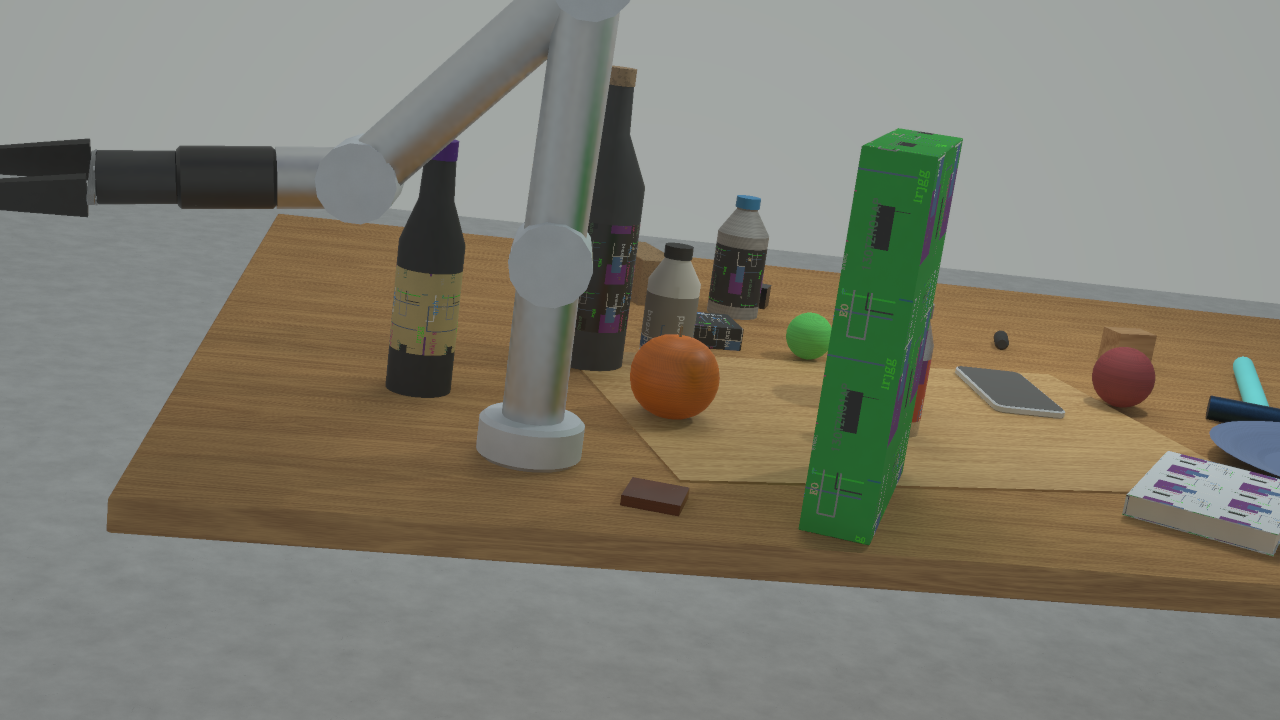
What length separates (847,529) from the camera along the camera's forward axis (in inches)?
45.89

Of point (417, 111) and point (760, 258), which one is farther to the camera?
point (760, 258)

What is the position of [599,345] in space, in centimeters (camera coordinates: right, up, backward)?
(-4.1, 1.5, -154.8)

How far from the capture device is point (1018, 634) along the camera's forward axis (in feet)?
8.68

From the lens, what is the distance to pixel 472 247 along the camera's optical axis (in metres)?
2.12

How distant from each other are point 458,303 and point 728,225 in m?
0.56

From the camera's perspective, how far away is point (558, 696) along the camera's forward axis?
7.229 ft

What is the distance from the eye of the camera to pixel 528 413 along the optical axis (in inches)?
48.66

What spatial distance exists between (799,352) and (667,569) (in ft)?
2.02

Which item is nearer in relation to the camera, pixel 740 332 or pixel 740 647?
pixel 740 332

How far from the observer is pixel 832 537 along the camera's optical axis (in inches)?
46.35

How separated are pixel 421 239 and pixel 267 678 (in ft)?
3.32

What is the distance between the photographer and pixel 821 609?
263.9cm

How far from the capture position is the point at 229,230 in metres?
5.12

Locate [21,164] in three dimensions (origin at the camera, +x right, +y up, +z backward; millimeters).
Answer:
(-498, 158, -1238)

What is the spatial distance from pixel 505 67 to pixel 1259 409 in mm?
961

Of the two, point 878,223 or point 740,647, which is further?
point 740,647
